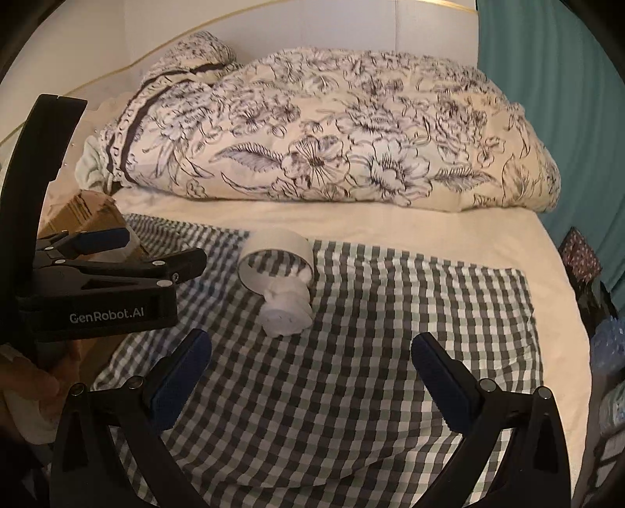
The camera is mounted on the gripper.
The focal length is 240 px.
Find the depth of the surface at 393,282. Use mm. 254 millimetres
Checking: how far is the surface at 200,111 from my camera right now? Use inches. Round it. 15 inches
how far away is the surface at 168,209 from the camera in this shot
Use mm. 449 millimetres
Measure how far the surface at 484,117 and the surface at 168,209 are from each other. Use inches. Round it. 26 inches
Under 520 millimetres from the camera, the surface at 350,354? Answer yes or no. yes
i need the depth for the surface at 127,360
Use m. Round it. 0.22 metres
